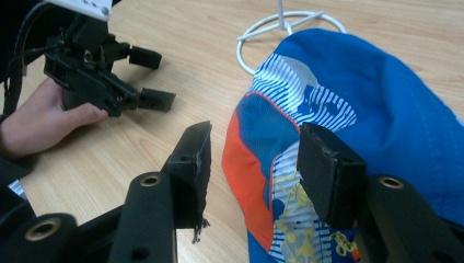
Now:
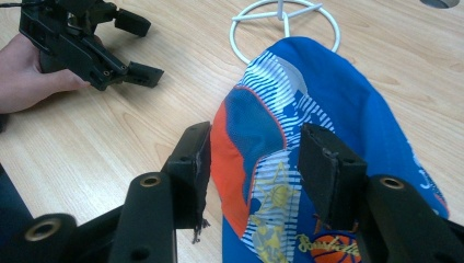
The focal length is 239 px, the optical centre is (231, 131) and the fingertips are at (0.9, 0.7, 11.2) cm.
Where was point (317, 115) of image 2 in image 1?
[333, 103]
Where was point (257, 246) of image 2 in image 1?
[288, 258]
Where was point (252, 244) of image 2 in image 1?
[282, 257]
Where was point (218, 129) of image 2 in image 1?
[232, 138]
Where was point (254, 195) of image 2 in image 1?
[275, 196]
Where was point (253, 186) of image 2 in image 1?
[272, 186]
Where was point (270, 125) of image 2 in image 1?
[285, 125]
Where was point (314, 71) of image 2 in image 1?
[322, 59]
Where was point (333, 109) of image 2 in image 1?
[350, 91]
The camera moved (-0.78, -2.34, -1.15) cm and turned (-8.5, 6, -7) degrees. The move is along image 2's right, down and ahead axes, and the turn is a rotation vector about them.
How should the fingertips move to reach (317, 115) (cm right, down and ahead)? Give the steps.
In image 1: (333, 103)
Lens distortion: small
Corrected for the turn = (333, 103) rotated by (8.5, -6, 7) degrees = (311, 79)
Disparity in y = 79 - 115 = -36 px
Pixels from centre = 79 - 131 = -52 px
Depth = (focal length * move down - pixels from centre * move ahead) / disparity = (239 * (-2.34) - (-52) * (-1.15)) / (-36) = (-559.26 - 59.8) / (-36) = -619.06 / (-36) = 17.2 cm
Right of the camera = (x - centre x) * depth / focal length = (317 - 231) * 17.2 / 239 = 6.2 cm
Down from the camera = (y - centre y) * depth / focal length = (115 - 131) * 17.2 / 239 = -1.2 cm
From the fingertips = (right, down, depth) - fingertips = (6.2, -1.2, 17.2) - (0.9, 0.7, 11.2) = (5.3, -1.9, 6.0) cm
Would closing now pinch that exact spot? no
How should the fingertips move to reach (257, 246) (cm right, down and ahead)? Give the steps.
In image 1: (288, 258)
Lens distortion: small
Corrected for the turn = (288, 258) rotated by (8.5, -6, 7) degrees = (247, 218)
Disparity in y = 218 - 246 = -28 px
Pixels from centre = 218 - 131 = 87 px
Depth = (focal length * move down - pixels from centre * move ahead) / disparity = (239 * (-2.34) - 87 * (-1.15)) / (-28) = (-559.26 - (-100.05)) / (-28) = -459.21 / (-28) = 16.4 cm
Right of the camera = (x - centre x) * depth / focal length = (257 - 231) * 16.4 / 239 = 1.8 cm
Down from the camera = (y - centre y) * depth / focal length = (246 - 131) * 16.4 / 239 = 7.9 cm
From the fingertips = (right, down, depth) - fingertips = (1.8, 7.9, 16.4) - (0.9, 0.7, 11.2) = (0.9, 7.2, 5.2) cm
Would closing now pinch that exact spot? no
